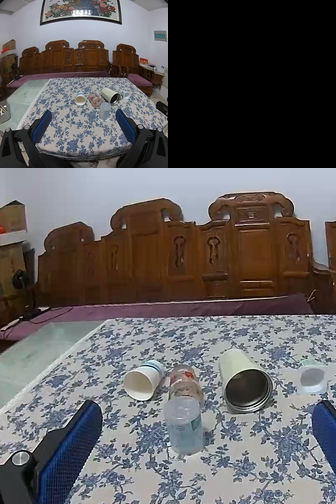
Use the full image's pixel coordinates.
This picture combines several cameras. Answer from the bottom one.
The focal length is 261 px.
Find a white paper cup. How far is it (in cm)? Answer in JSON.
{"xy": [143, 379], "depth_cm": 50.9}
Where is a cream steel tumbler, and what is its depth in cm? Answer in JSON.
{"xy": [245, 380], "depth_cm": 50.0}
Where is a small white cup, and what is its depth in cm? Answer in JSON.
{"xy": [312, 378], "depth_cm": 48.0}
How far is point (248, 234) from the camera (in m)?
1.480
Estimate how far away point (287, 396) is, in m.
0.492
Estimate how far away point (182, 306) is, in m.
1.484
